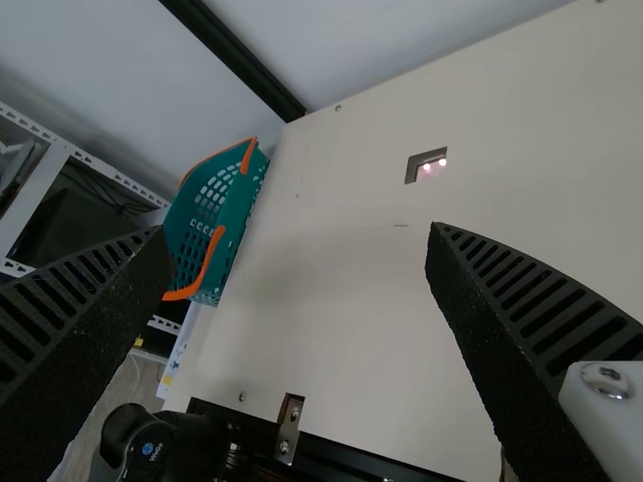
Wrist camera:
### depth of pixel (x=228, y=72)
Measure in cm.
Roughly 86 centimetres

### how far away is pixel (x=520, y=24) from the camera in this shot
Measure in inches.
Roughly 24 inches

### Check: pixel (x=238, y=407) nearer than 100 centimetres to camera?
Yes

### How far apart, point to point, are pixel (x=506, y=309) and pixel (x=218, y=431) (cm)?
Roughly 58 centimetres

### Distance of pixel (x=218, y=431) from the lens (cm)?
Roughly 56 centimetres

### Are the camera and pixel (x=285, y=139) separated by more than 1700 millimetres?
No

